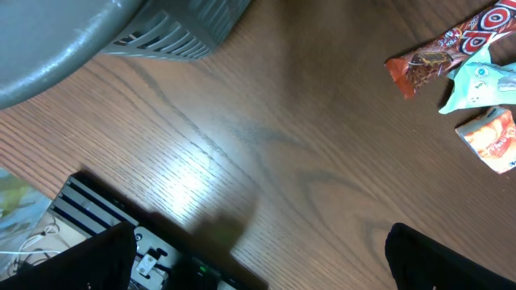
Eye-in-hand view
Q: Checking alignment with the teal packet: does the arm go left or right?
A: In the photo, the teal packet is found to the right of the gripper.
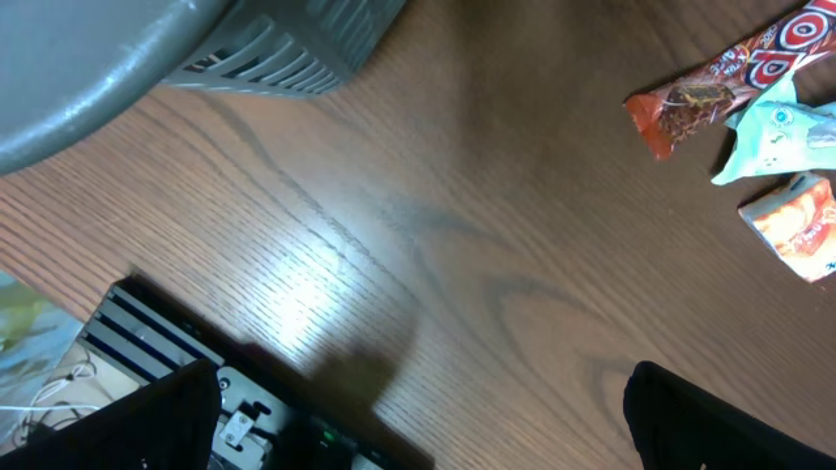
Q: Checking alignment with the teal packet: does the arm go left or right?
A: In the photo, the teal packet is found to the right of the gripper.
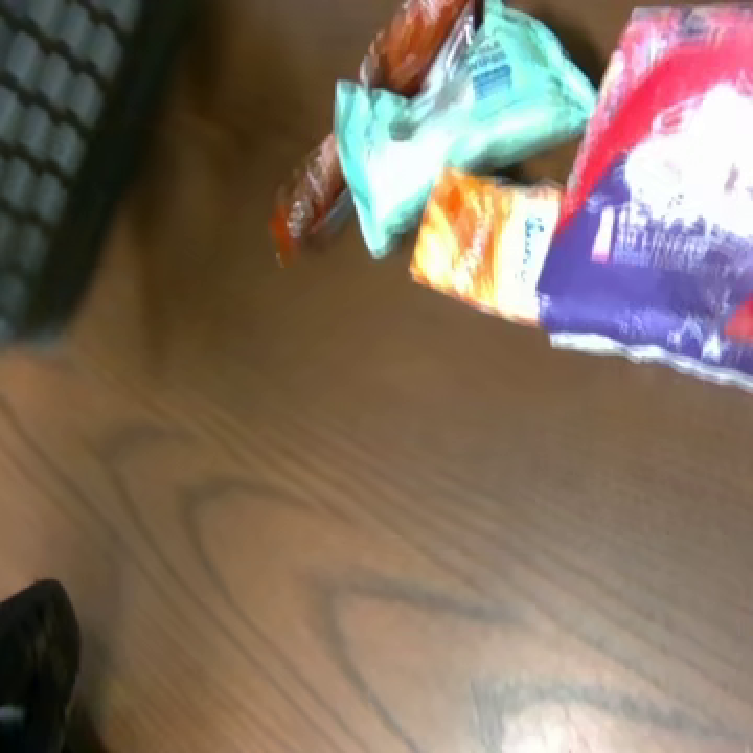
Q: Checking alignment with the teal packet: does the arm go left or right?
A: In the photo, the teal packet is found to the right of the gripper.
